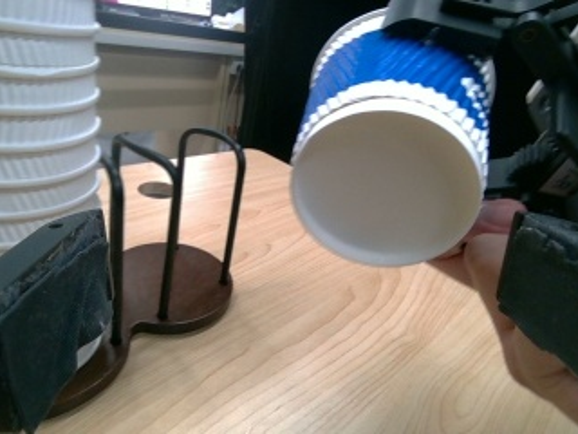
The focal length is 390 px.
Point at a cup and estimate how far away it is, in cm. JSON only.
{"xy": [389, 178], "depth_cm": 11.3}
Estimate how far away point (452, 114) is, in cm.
10.5
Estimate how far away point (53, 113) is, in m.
0.160
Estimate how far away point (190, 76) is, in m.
1.736
